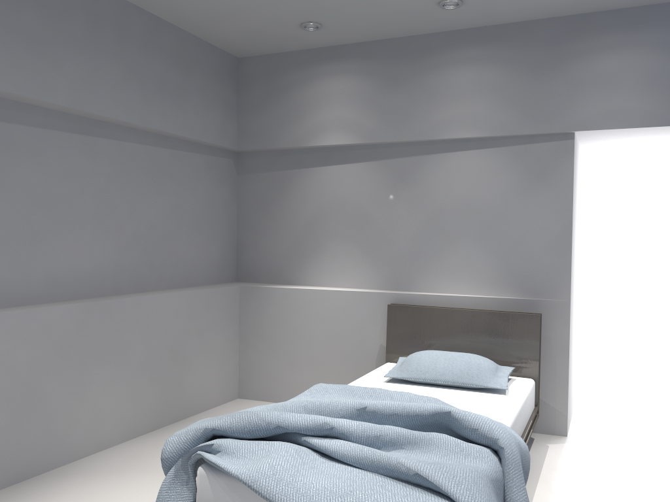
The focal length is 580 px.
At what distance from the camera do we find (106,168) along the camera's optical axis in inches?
144

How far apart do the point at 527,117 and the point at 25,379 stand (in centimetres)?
339

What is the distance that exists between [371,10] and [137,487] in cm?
311

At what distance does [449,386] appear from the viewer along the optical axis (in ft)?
11.2

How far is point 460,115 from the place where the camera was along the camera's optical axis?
4.03 meters

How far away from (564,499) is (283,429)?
159 cm

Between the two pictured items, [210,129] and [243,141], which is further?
[243,141]

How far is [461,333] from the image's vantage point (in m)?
3.89

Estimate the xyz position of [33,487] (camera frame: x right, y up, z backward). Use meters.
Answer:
(-1.54, -1.21, -2.96)

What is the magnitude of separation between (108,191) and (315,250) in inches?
64.0

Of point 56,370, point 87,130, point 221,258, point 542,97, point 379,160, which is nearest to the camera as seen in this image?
point 56,370

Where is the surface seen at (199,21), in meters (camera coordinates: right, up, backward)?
(-0.92, 1.56, -3.94)

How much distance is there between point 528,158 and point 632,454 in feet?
6.45

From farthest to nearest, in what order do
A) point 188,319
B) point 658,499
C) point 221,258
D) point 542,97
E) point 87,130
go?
point 221,258 > point 188,319 > point 542,97 > point 87,130 > point 658,499

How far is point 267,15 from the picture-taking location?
150 inches

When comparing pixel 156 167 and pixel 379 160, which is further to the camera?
pixel 379 160

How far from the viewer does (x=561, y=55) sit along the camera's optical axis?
3764mm

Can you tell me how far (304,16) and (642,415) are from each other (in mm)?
3758

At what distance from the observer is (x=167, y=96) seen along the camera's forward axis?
3962 mm

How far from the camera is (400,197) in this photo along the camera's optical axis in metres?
4.29

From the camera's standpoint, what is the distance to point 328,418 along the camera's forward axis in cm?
230

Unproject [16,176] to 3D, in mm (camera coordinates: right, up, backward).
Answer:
(-1700, 396, -3092)

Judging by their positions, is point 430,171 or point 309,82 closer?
point 430,171
